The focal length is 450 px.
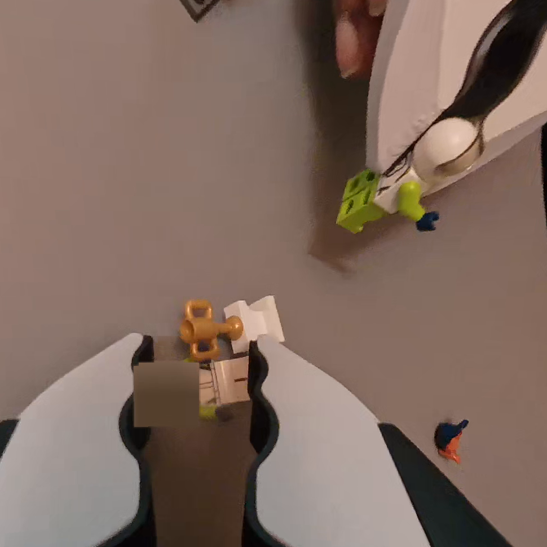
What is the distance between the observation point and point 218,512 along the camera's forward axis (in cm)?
15.0

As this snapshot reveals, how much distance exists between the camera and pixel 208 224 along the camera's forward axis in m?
0.160

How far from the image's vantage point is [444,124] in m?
0.128

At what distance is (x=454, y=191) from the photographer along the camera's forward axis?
247mm

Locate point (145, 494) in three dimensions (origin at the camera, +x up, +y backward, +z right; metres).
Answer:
(-0.037, -0.067, -0.021)

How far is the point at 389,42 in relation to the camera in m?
0.132

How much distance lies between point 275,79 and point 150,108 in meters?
0.052

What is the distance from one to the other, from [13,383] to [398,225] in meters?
0.171

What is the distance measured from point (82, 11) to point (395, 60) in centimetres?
8.7

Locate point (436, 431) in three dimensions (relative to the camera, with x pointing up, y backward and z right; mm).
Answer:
(-82, -229, 80)

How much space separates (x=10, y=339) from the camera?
0.379ft

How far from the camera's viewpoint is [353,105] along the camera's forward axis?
0.683 ft

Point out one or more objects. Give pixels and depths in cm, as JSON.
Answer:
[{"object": "gold trophy", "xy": [203, 329], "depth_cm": 13.5}, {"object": "white-torso minifigure", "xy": [225, 383], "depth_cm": 13.7}]

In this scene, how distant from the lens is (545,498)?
29.6 cm

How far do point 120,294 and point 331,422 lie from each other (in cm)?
7.9
